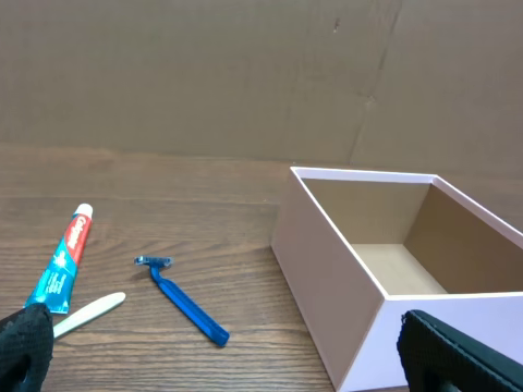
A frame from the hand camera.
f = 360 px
**Which would survive longer if the image were gradually cropped from the right: the toothpaste tube at [51, 292] or the blue razor at [219, 335]?
(A) the toothpaste tube
(B) the blue razor**
A

**Should the camera pan left to bring the toothpaste tube at [51, 292] to the centre of the shot?
(A) yes
(B) no**
A

